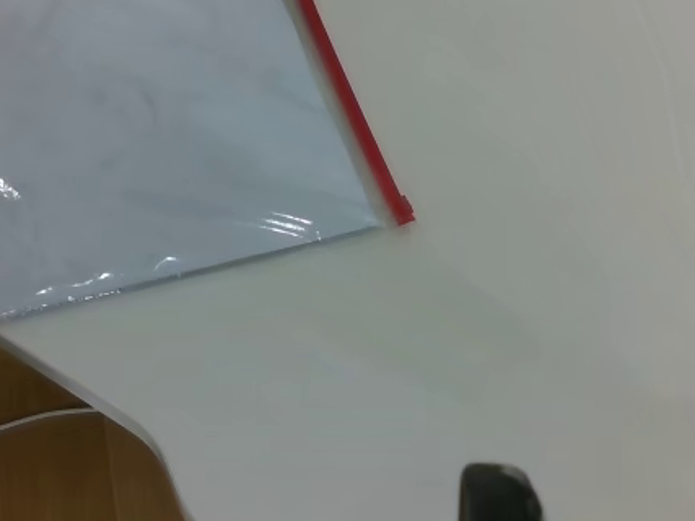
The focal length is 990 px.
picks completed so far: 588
What's the depth of the zipper at x=326, y=65 in this frame?
about 60.7 cm

Which sits in front relative to the camera, the point at x=114, y=406 or the bag at x=132, y=91?
the point at x=114, y=406

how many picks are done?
588 picks are done so far.

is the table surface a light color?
Yes, it's off-white.

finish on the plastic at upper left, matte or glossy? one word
Glossy

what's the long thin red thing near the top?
It's the zip closure on a plastic bag.

